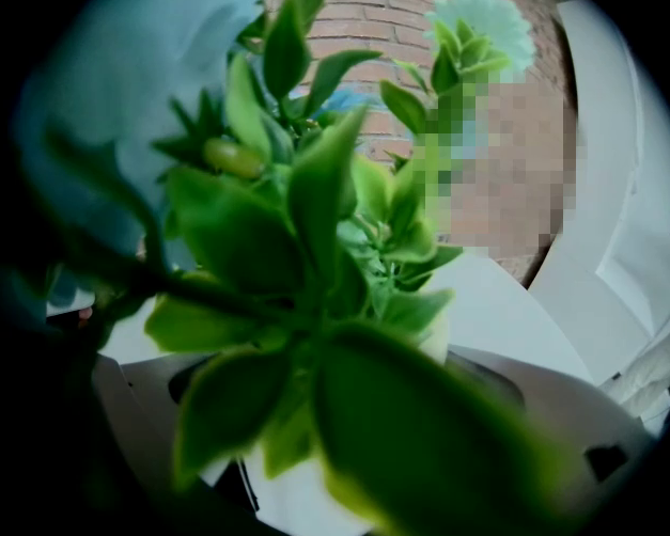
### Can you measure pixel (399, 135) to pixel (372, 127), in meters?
about 0.060 meters

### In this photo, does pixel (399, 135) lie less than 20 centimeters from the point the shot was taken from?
nope

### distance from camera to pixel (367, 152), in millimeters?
about 297 millimeters

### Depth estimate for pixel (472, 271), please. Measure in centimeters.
about 29.7 centimeters

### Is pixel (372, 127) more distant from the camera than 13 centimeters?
yep

